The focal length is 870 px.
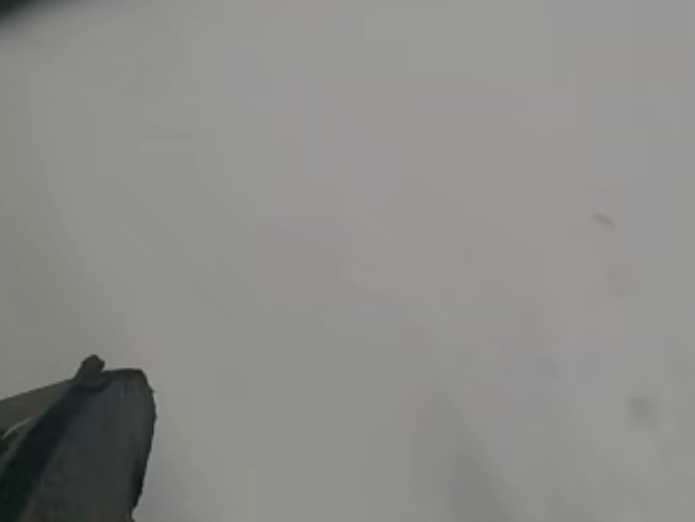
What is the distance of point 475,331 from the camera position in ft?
0.56

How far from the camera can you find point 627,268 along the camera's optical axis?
0.18 m

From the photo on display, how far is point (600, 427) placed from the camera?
0.536 ft

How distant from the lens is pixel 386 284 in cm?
17.3

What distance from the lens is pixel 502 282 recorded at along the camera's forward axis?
17.5 cm

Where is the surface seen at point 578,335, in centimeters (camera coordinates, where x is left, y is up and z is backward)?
(-4.5, -1.5, -17.1)

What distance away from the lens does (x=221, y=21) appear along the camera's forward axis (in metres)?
0.20

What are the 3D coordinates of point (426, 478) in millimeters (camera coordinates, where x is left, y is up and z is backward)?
(-14, -40, -157)

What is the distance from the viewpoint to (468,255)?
0.18 metres

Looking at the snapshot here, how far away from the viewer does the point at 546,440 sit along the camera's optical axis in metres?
0.16

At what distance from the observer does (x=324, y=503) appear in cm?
15.4

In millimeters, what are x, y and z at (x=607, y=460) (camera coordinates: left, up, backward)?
(-48, -38, -161)

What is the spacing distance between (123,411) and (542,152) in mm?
121

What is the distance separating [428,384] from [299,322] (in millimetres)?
27
